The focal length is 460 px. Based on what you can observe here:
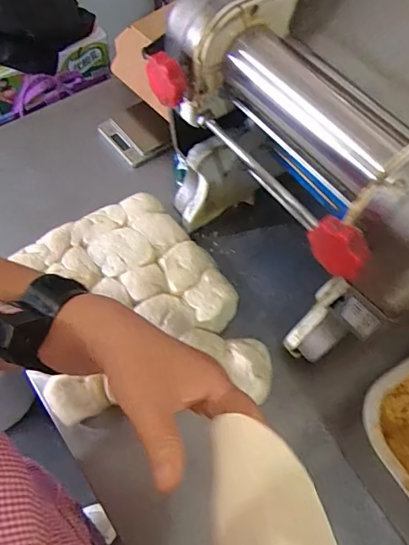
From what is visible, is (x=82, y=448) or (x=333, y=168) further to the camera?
(x=82, y=448)

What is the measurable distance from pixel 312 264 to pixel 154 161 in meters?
0.298

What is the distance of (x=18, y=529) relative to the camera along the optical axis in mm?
288

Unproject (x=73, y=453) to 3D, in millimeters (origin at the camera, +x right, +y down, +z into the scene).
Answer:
(-151, 208, 547)

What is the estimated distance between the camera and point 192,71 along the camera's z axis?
404 mm

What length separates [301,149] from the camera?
0.399 m

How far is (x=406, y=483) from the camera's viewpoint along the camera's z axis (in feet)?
1.343

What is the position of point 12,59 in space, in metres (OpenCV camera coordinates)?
(-0.400, -0.445, 0.926)

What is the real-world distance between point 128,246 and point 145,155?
213 millimetres

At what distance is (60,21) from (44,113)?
33.1cm

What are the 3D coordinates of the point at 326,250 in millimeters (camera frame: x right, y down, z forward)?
(85, -15, 322)

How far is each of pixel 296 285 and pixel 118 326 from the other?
1.239ft

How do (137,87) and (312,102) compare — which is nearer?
(312,102)

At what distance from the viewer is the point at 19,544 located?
28.2 cm

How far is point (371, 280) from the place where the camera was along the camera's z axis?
36.7 cm

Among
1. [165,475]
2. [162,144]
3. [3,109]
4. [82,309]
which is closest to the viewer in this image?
[165,475]

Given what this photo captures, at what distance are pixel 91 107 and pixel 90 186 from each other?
5.64 inches

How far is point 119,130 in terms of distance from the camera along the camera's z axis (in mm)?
746

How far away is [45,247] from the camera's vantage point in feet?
1.960

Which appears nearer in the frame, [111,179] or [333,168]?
[333,168]

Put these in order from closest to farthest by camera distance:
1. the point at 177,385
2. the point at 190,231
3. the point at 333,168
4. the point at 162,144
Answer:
the point at 177,385 < the point at 333,168 < the point at 190,231 < the point at 162,144

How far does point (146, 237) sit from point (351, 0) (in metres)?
0.356

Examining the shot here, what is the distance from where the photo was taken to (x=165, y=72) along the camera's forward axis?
0.375 m
